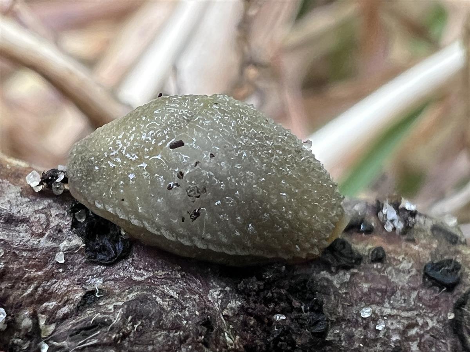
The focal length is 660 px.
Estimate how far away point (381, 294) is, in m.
0.030
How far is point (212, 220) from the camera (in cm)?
3.0
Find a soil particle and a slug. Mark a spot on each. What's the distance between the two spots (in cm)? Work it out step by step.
Soil particle: at (443, 273), depth ≈ 3.1 cm
Slug: at (209, 183), depth ≈ 3.0 cm
Offset across the image ≈ 1.2 cm
Depth offset = 3.1 − 3.0 = 0.1 cm
Distance = √(offset across the image² + depth offset²) = √(1.2² + 0.1²) = 1.2 cm
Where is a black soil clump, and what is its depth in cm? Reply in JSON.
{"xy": [98, 236], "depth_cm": 3.0}
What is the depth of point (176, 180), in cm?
3.0
